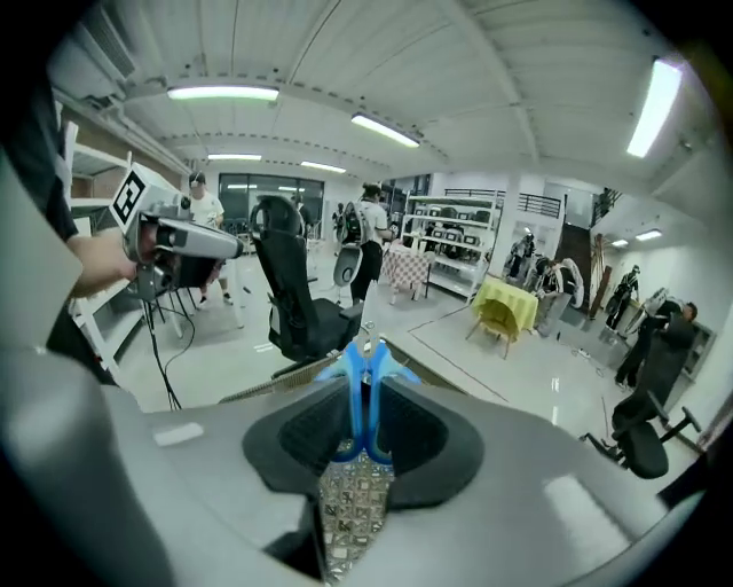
How much distance separates the camera from point 526,278? A rough figure will do. -> 4.2 meters
From this vantage point, how far off is point 250,323? A rough figure will do. -> 1.7 meters
What is the distance between the camera and point 241,213? A rough figure will do. -> 4.4 meters
Please report how much more distance separates the camera from point 466,287 than from point 472,219. A rough figure will do. -> 0.4 meters
What is the direct line distance between point 241,213 and point 475,396? A rough figure will do. -> 6.7 meters
